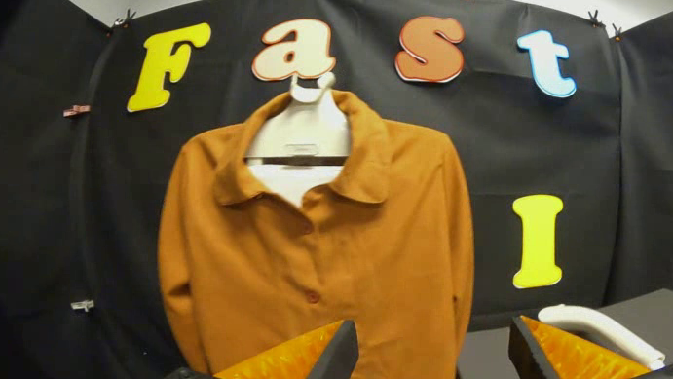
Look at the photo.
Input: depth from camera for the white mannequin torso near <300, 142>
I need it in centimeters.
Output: Close to 41.5 cm.
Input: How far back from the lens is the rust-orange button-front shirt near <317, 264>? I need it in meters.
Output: Roughly 0.376 m from the viewpoint.
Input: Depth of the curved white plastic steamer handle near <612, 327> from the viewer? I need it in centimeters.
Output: I'd estimate 28.2 cm.
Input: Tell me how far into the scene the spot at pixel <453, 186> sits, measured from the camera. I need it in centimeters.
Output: Roughly 38.8 cm.
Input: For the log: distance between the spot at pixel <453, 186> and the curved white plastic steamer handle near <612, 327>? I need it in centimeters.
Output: They're about 34.1 cm apart.
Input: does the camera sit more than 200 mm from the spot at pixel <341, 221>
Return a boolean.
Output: true
